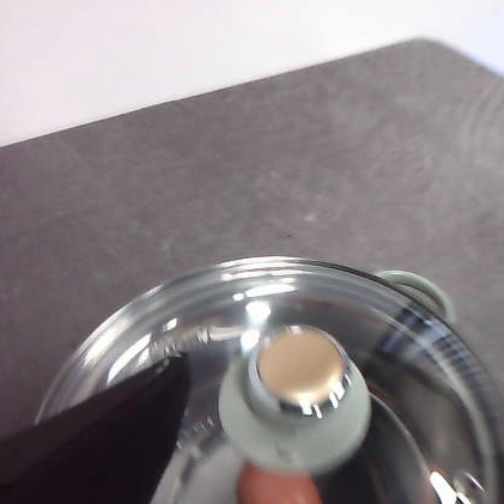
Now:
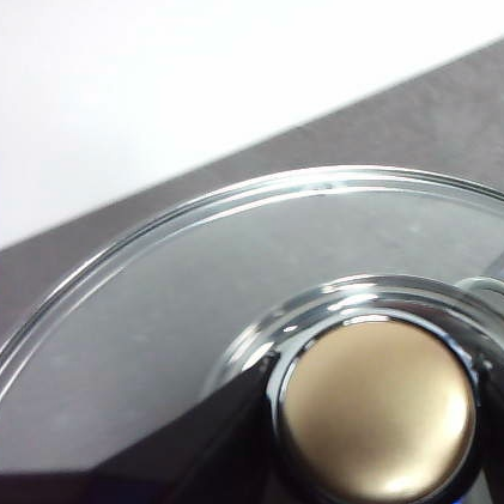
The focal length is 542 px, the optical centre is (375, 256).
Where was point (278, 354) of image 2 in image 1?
moved
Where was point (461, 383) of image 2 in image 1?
moved
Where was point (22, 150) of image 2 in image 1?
out of view
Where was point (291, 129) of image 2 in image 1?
[167, 104]
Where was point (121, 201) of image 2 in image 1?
out of view
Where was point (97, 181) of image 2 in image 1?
out of view
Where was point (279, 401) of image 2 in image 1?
moved
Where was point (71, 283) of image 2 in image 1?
out of view
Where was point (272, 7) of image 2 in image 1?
out of view
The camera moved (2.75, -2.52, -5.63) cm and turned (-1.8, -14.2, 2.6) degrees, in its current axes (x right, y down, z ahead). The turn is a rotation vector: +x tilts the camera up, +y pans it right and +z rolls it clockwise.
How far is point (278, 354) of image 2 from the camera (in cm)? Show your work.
Match in image 1: it moved, so can't triangulate
Depth by eye ≈ 11.9 cm
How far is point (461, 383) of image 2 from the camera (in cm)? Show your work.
Match in image 1: it moved, so can't triangulate
Depth by eye ≈ 10.1 cm
